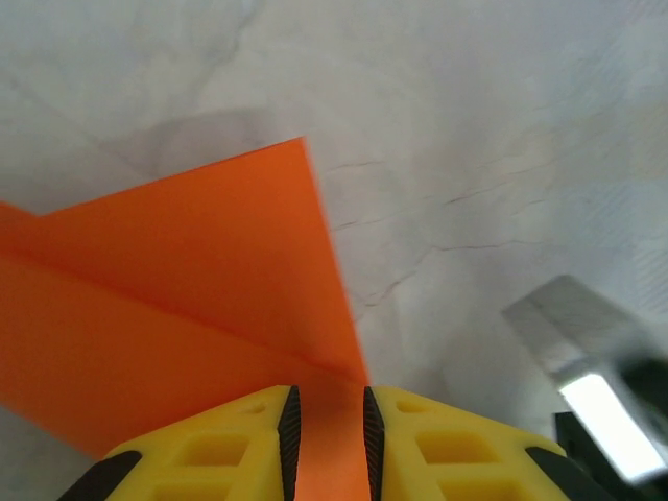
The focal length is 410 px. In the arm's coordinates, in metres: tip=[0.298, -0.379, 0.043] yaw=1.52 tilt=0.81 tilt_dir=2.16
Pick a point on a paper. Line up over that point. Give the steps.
Paper: pixel (209, 271)
Spot straight below the gripper: (300, 393)
Gap right in the picture ≈ -0.022 m
Gap up in the picture ≈ 0.032 m
Picture right, in the arm's axes = (cos(yaw), sin(yaw)) = (cos(1.52), sin(1.52)) = (0.051, 0.999)
Picture up, in the arm's axes = (-sin(yaw), cos(yaw)) = (-0.999, 0.051)
Move = gap right * picture right + gap up * picture up = -0.022 * (0.051, 0.999) + 0.032 * (-0.999, 0.051) = (-0.033, -0.020) m
New position = tip + move = (0.298, -0.379) + (-0.033, -0.020) = (0.265, -0.399) m
Distance to move = sqrt((-0.033)^2 + (-0.020)^2) = 0.039 m
Lined up before moving (within 0.02 m)? 0.039 >= 0.02, so no
